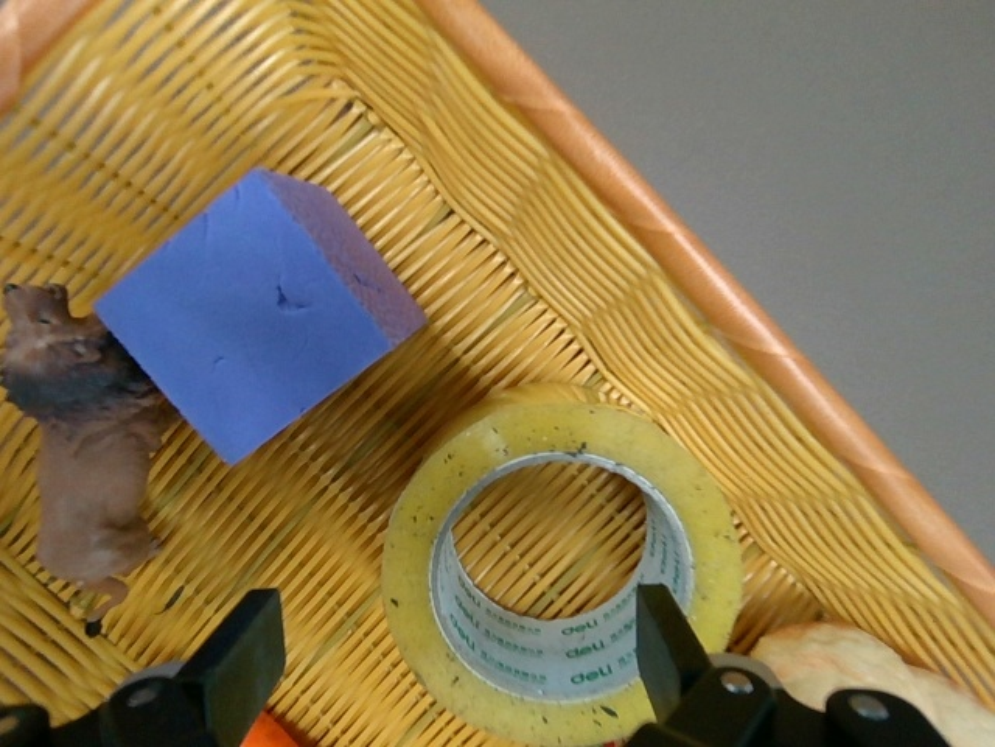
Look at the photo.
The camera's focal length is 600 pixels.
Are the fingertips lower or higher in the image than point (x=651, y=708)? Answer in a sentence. The fingertips are higher in the image.
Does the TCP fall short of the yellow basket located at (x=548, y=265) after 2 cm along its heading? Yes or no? Yes
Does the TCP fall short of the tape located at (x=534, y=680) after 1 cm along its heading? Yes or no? Yes
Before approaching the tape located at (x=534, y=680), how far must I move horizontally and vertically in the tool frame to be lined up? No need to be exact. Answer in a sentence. The in-plane displacement from the gripper axis to the tape located at (x=534, y=680) amounts to 2 cm to the right and 5 cm down.
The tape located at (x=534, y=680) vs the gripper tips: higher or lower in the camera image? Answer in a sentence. In the camera image, the tape located at (x=534, y=680) appears lower than the gripper tips.
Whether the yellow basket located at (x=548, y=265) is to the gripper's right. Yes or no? Yes
